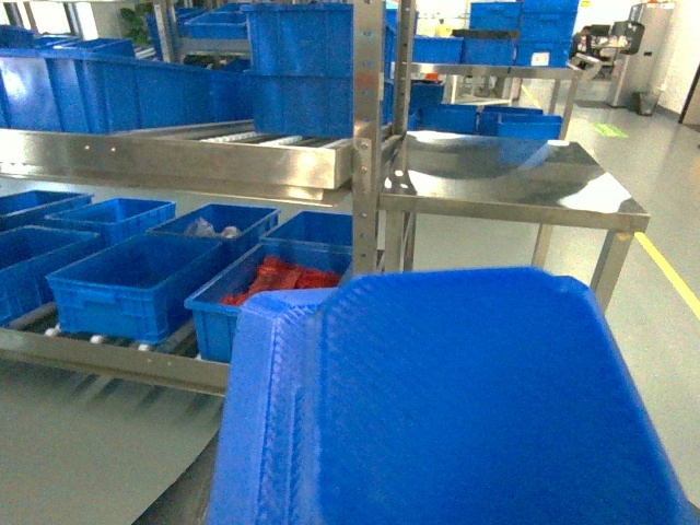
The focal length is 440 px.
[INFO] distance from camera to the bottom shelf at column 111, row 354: 115.4 cm
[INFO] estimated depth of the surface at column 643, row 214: 87.3 cm
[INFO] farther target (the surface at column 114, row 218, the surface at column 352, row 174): the surface at column 114, row 218
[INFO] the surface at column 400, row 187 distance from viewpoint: 100.7 cm
